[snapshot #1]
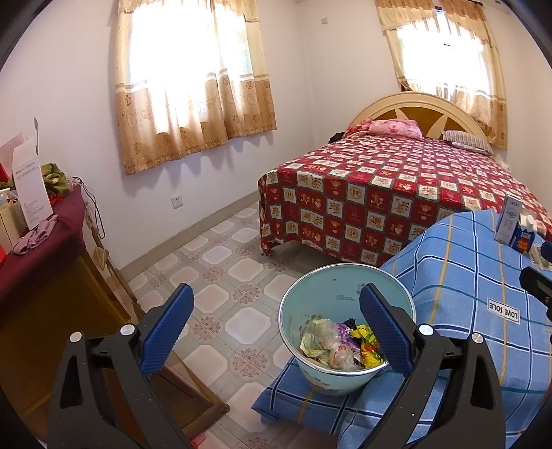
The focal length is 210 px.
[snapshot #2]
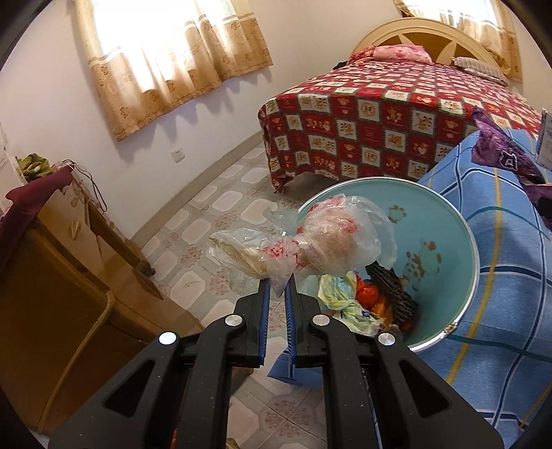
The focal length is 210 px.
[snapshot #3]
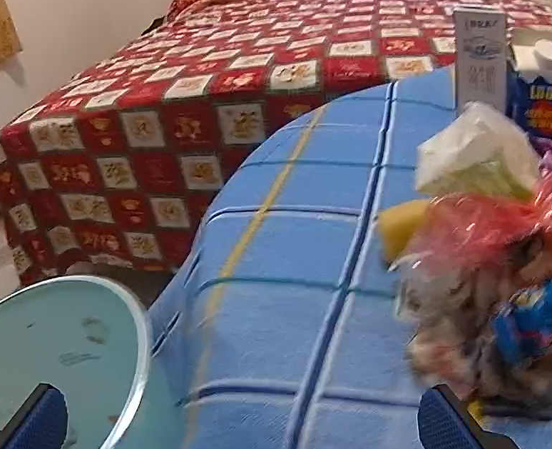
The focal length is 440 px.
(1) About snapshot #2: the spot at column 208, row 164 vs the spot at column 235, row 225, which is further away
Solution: the spot at column 208, row 164
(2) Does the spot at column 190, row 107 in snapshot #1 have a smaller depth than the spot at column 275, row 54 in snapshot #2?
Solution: yes
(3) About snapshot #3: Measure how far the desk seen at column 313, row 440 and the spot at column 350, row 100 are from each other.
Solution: 41 cm
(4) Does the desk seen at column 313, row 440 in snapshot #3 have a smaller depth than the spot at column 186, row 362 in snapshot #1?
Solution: yes
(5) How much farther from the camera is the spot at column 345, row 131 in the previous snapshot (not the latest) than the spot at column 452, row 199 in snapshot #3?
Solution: 54 cm
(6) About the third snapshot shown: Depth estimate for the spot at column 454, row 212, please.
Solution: 18 cm
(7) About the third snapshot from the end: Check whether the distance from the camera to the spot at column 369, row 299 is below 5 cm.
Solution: no
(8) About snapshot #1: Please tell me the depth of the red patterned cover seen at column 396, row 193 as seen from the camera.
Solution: 70 cm
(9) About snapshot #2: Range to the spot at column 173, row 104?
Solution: 111 cm
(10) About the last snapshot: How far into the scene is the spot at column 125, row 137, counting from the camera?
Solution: 82 cm
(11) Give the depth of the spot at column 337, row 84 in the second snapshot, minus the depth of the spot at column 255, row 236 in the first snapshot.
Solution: -88 cm
